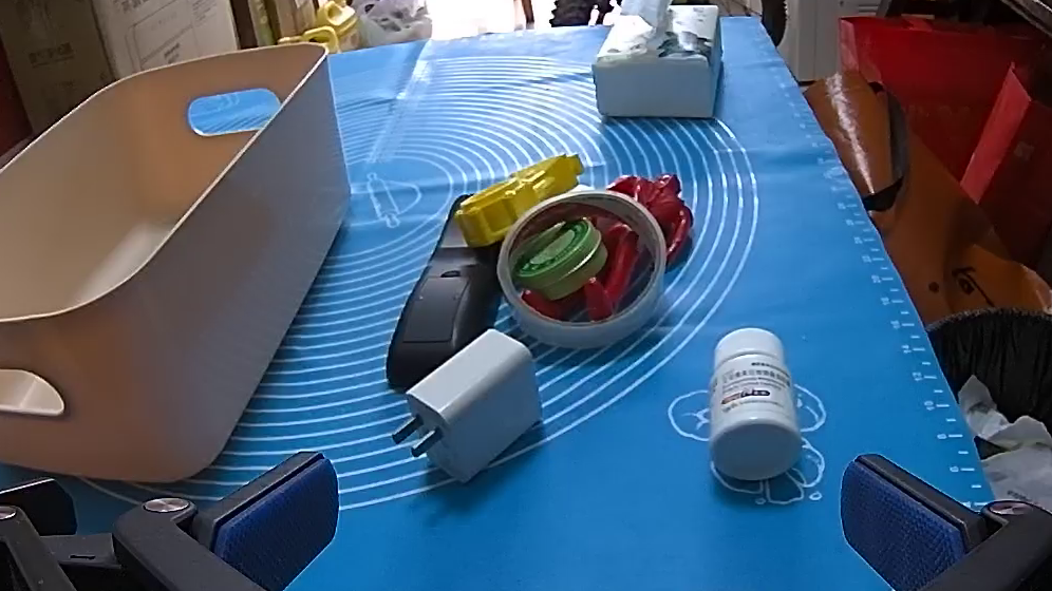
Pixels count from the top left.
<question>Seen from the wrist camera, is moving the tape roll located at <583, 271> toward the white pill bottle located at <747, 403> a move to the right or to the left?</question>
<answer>Right.</answer>
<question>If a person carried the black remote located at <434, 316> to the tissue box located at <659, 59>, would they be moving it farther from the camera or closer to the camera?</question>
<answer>Farther.</answer>
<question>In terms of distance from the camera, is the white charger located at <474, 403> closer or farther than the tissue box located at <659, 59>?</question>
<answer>Closer.</answer>
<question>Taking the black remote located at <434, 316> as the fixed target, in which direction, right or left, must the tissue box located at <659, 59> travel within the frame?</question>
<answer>Left.</answer>
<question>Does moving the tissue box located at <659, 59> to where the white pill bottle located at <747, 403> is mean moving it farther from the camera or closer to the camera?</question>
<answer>Closer.</answer>
